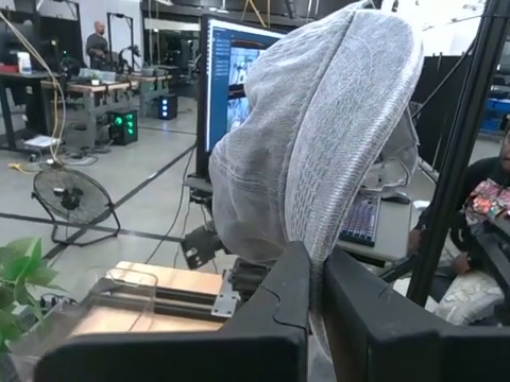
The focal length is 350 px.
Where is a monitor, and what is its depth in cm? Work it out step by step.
Location: (235, 41)
Opposite edges: (204, 177), (243, 24)
Size in pixels = √((243 − 204)² + (177 − 24)²) = 158 px
True size ≈ 52.0 cm
Depth = focal length × true size ÷ size in pixels = 350 × 52.0 ÷ 158 = 115.2 cm
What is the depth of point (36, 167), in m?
3.684
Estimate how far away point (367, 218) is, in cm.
121.0
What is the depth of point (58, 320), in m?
0.730
